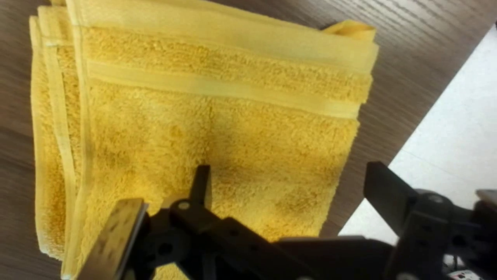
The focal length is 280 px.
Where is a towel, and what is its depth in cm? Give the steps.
Position in the image: (233, 132)
Endpoints: (34, 140), (356, 133)
Apparent span = √((356 − 34)² + (140 − 133)²) = 322 px
True span ≈ 17.8 cm
Depth = focal length × true span / apparent span = 280 × 17.8 / 322 = 15.5 cm
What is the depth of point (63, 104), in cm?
15.0
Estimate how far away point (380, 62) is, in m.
0.165
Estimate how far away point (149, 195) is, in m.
0.159
